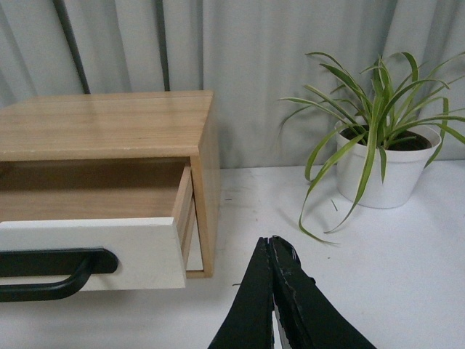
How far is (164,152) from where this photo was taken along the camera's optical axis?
0.313 m

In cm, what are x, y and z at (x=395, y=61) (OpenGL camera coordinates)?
(31.2, 22.3, -54.9)

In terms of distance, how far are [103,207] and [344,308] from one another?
338 mm

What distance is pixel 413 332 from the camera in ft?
1.145

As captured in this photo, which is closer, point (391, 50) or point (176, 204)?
point (176, 204)

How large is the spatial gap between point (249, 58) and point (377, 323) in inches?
18.94

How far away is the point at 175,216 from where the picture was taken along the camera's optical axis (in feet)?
0.802

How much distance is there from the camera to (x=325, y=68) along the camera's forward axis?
0.575 m

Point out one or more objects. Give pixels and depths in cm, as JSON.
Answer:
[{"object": "drawer", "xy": [139, 250], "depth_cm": 23.5}, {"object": "cabinet", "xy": [207, 197], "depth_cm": 36.9}]

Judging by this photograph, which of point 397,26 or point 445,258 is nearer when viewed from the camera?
point 445,258

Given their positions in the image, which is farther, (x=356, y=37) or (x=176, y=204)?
(x=356, y=37)

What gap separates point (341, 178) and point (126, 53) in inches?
18.79

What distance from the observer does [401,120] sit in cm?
53.7

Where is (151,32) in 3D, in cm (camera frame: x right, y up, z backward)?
(-14.4, 25.8, -50.9)

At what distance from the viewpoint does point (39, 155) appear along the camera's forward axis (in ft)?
1.034

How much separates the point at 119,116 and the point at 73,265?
0.244 m

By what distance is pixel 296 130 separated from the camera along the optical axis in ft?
2.123

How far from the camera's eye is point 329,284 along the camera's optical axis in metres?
0.412
